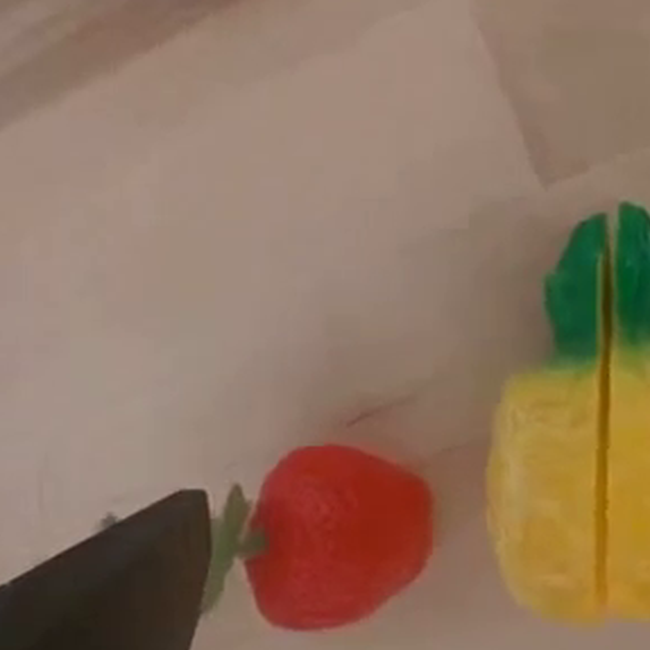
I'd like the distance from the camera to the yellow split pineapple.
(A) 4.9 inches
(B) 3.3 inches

A

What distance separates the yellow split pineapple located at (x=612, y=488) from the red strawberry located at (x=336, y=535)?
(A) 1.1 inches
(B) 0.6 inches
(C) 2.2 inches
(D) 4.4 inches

C

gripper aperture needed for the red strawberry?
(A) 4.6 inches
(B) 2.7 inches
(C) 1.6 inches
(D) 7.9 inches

C

